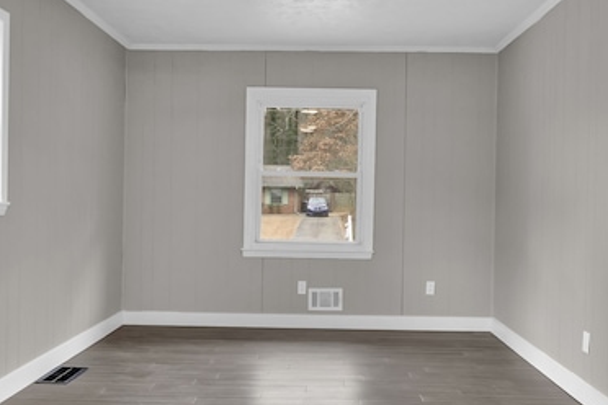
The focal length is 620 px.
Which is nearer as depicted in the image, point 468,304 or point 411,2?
point 411,2

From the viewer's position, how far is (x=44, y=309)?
407 centimetres

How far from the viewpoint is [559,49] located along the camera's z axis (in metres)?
4.09

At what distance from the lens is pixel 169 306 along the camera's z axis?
18.6 ft

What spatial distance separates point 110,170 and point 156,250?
0.85m

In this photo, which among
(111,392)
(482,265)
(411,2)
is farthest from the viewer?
(482,265)

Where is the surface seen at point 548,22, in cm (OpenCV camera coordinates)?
(170, -126, 432)

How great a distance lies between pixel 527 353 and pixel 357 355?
4.18 ft

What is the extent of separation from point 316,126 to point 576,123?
8.05 ft

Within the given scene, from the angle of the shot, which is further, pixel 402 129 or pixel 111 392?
pixel 402 129

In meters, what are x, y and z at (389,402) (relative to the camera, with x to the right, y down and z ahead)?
(0.50, 1.16, 3.57)

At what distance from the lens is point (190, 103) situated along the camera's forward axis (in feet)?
18.6

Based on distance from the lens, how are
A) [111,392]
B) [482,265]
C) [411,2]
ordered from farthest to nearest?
[482,265] → [411,2] → [111,392]

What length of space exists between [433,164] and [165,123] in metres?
2.47

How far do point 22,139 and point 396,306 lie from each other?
3.43 metres

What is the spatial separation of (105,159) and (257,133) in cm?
135

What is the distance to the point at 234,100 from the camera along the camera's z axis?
5.67m

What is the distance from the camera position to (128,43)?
5.60m

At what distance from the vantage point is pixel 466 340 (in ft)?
17.2

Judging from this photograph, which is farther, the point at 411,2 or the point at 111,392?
the point at 411,2

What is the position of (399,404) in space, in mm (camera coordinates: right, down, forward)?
(550, 1161, 3545)

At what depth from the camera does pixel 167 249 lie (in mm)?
5656

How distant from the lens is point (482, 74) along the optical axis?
5610mm
